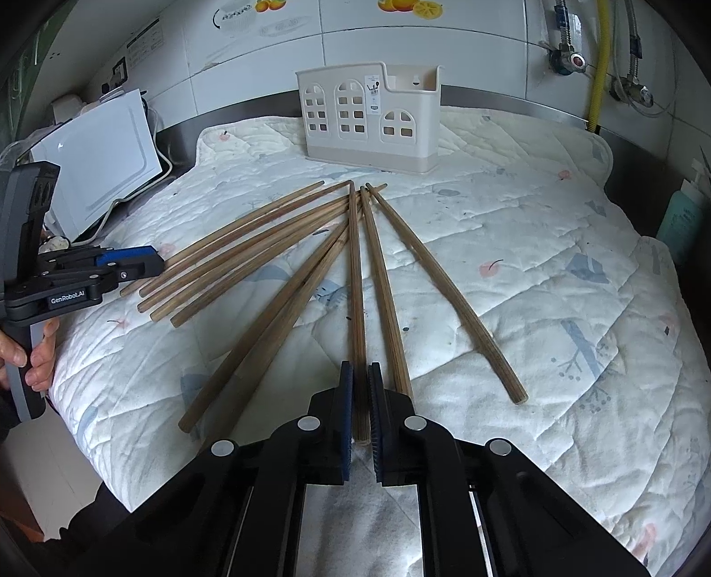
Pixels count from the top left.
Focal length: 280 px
Input: Can you tell how far the point at 258,250 is from the camera?
A: 8.2 inches
B: 4.3 inches
Output: A
Input: What's the z-distance of the point at 549,232 from the camera?
A: 16.6 inches
B: 33.7 inches
C: 8.2 inches
Output: C
Input: Find the distance between the point at 280,290 and the camera.
A: 4.0 inches
B: 6.8 inches
Output: B
Input: Which lies at the greater depth: the point at 463,423 or the point at 479,199?
A: the point at 479,199
B: the point at 463,423
Output: A
Input: How far is the point at 280,290 to the point at 479,199?
A: 12.5 inches
B: 8.5 inches
Output: B
Input: For this image, is the camera closer to the point at 430,185 or not, when compared with the point at 419,378?
A: No
B: Yes
Output: A
